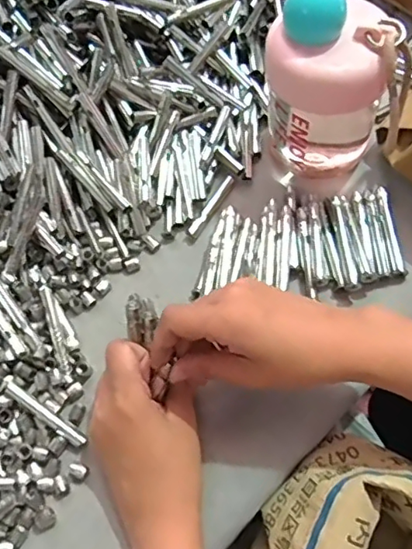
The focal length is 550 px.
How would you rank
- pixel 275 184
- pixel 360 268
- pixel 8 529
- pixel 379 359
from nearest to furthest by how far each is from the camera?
pixel 379 359 → pixel 8 529 → pixel 360 268 → pixel 275 184

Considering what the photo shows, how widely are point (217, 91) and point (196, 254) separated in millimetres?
160

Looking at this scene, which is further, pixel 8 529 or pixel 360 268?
pixel 360 268

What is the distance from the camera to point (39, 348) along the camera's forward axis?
413mm

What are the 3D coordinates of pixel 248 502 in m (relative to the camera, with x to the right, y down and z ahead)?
(0.028, 0.148, 0.375)

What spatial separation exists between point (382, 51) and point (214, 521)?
0.33 m

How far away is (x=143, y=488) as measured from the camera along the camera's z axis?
13.49 inches

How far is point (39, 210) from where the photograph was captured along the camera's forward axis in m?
0.43

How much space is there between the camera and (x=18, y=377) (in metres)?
0.41

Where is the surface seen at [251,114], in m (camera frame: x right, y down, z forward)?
(0.042, -0.148, 0.500)

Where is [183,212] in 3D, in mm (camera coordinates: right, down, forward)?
(-19, -52, 460)

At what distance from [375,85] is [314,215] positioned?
4.52 inches

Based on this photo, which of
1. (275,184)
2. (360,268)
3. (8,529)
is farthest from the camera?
(275,184)

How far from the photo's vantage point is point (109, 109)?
488 mm

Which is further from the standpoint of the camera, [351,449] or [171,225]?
[171,225]

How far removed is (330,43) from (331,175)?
130 millimetres

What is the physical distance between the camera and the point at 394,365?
328 mm

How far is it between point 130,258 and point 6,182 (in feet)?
0.38

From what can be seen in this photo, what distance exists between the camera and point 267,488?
0.38 m

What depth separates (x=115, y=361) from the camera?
1.154 feet

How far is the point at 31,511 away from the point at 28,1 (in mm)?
387

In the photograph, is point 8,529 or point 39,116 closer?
point 8,529

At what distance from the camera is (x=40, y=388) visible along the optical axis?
15.83 inches
